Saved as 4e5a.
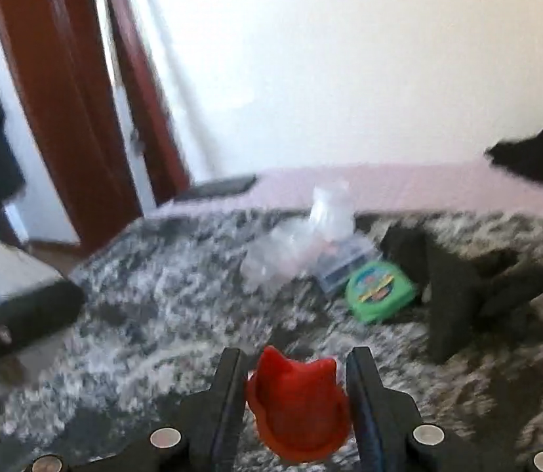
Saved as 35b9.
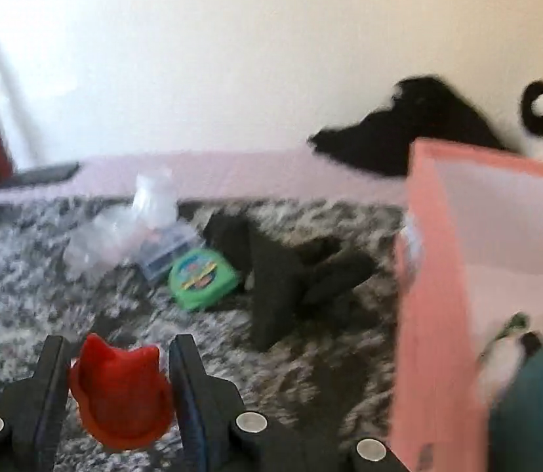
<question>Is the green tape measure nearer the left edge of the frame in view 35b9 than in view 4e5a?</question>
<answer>yes</answer>
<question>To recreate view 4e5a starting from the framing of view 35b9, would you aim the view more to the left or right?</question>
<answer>left</answer>
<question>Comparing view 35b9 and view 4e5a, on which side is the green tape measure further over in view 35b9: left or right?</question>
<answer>left</answer>
